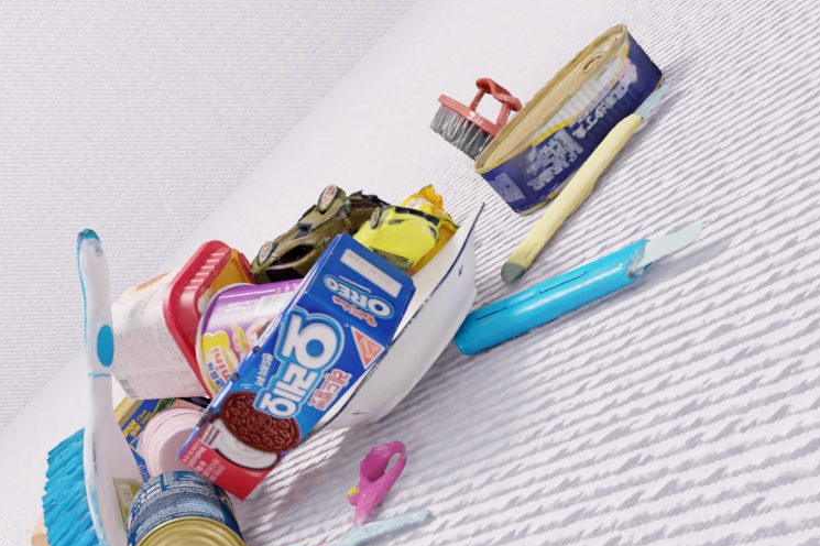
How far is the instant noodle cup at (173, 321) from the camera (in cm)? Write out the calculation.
Edge pixels: (207, 241), (206, 396)
Actual size across the view ≈ 13.0 cm
Size in pixels = √((207 − 206)² + (396 − 241)²) = 155 px
Focal length ≈ 1010 px
Distance from the camera = focal length × actual size / size in pixels = 1010 × 13.0 / 155 = 84.7 cm
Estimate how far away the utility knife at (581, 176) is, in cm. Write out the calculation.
Edge pixels: (664, 79), (504, 282)
Actual size across the view ≈ 17.1 cm
Size in pixels = √((664 − 504)² + (282 − 79)²) = 258 px
Distance from the camera = focal length × actual size / size in pixels = 1010 × 17.1 / 258 = 66.9 cm
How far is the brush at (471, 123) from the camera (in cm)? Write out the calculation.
Edge pixels: (499, 84), (447, 142)
Actual size across the view ≈ 7.1 cm
Size in pixels = √((499 − 447)² + (142 − 84)²) = 78 px
Distance from the camera = focal length × actual size / size in pixels = 1010 × 7.1 / 78 = 91.9 cm
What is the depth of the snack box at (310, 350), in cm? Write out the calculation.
Edge pixels: (386, 260), (218, 485)
Actual size across the view ≈ 17.1 cm
Size in pixels = √((386 − 218)² + (485 − 260)²) = 281 px
Distance from the camera = focal length × actual size / size in pixels = 1010 × 17.1 / 281 = 61.5 cm
